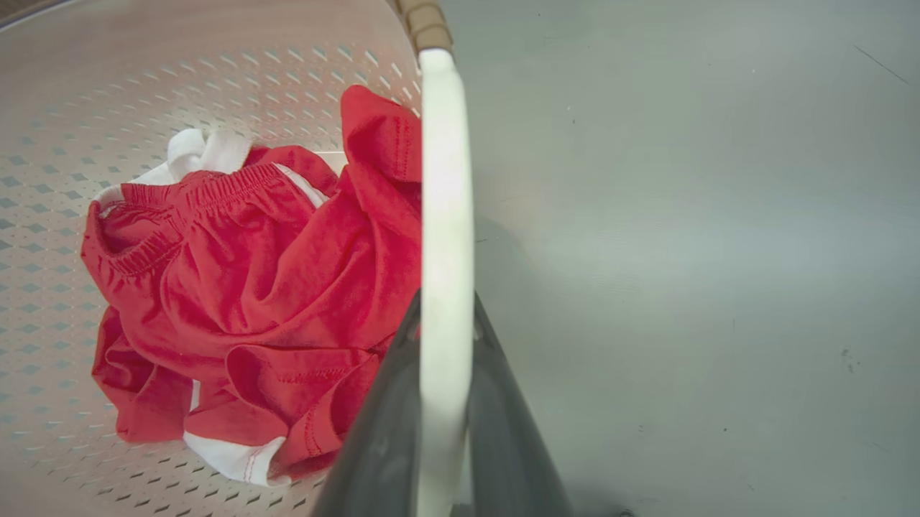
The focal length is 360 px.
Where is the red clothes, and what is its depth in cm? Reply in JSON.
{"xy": [251, 273], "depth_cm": 17.7}
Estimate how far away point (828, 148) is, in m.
0.191
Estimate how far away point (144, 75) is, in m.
0.173
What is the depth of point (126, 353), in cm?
23.2
